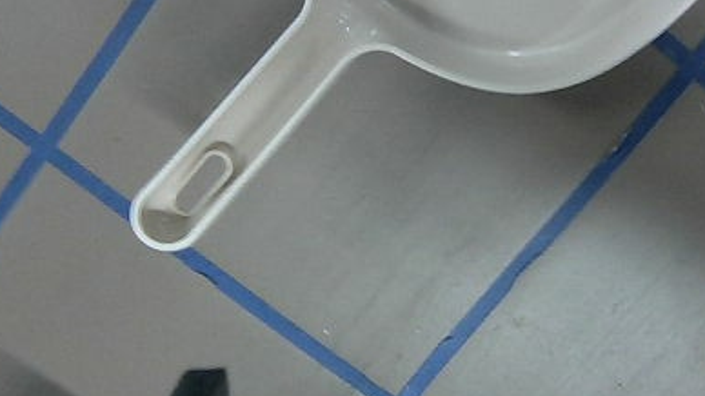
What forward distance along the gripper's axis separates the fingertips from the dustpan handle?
216 mm
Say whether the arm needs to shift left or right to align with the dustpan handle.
left
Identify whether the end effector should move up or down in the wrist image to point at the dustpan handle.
up
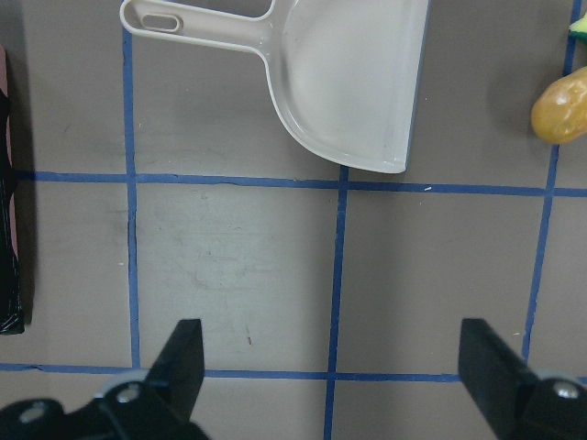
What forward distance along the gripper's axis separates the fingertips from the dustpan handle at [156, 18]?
262 mm
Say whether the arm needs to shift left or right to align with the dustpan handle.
left
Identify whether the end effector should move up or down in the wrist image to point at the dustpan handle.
up
